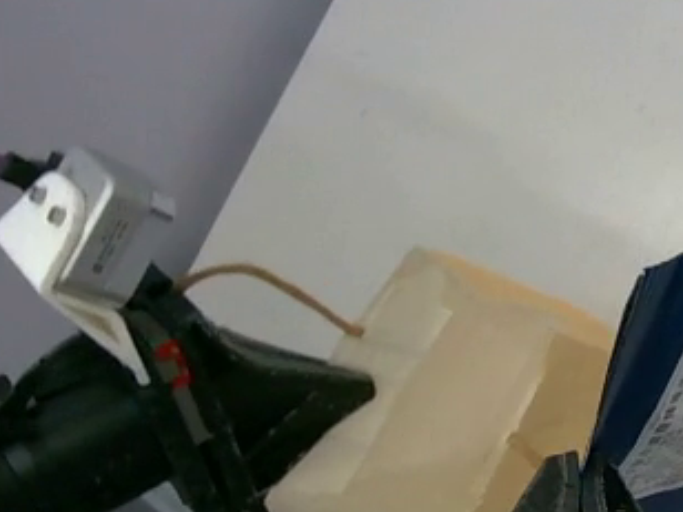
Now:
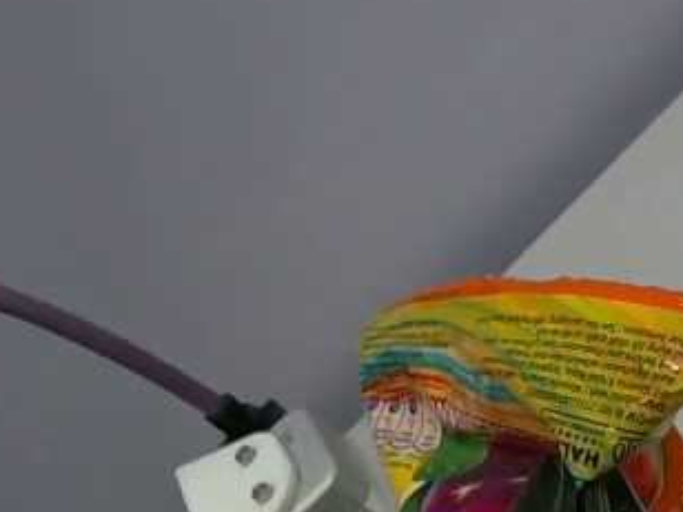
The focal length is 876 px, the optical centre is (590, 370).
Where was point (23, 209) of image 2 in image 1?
out of view
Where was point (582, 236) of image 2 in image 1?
out of view
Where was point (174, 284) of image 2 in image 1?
out of view
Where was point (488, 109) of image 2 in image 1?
out of view
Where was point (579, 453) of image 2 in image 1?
moved
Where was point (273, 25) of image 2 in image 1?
out of view
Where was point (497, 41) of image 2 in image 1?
out of view
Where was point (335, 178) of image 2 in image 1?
out of view
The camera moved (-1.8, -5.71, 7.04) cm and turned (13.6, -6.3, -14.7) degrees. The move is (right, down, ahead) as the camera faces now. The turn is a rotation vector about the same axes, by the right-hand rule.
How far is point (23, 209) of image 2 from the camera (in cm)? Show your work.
In image 1: out of view, so can't triangulate
Depth by eye: about 47.0 cm
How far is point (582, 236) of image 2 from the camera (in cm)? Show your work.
In image 1: out of view, so can't triangulate
Depth by eye: about 67.7 cm
